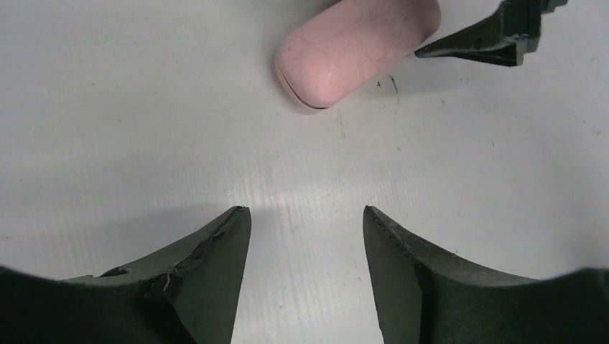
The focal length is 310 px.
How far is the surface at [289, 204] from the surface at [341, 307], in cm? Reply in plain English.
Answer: Straight line: 9.1 cm.
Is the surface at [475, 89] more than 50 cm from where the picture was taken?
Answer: no
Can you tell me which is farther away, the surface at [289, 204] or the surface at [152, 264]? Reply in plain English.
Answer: The surface at [289, 204] is deeper.
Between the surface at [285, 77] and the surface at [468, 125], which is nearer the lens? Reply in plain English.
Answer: The surface at [285, 77] is closer.
